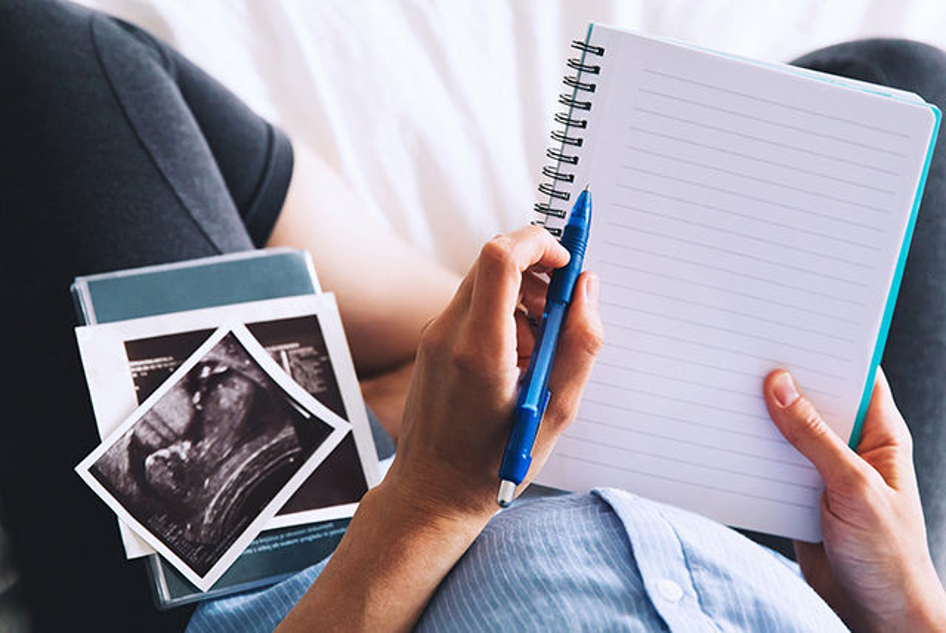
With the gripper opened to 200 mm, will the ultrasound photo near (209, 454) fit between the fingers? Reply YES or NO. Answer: YES.
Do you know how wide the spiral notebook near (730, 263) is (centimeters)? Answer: Approx. 17 cm.
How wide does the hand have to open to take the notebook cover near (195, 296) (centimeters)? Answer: Approx. 12 cm.
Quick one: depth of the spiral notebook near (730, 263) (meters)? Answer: Approx. 0.56 m.
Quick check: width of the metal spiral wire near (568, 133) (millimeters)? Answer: Approx. 14 mm.
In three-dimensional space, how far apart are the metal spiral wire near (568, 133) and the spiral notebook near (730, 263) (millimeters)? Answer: Approx. 98 mm.
